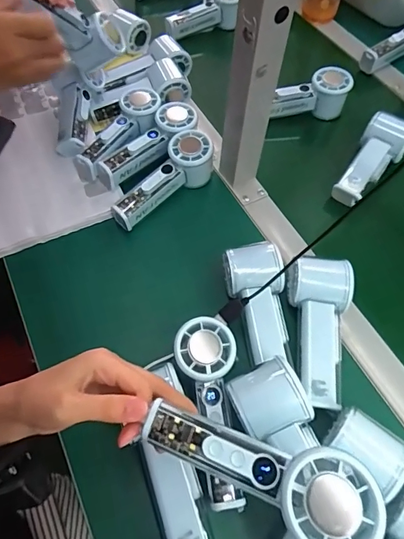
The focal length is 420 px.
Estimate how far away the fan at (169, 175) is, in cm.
54.2
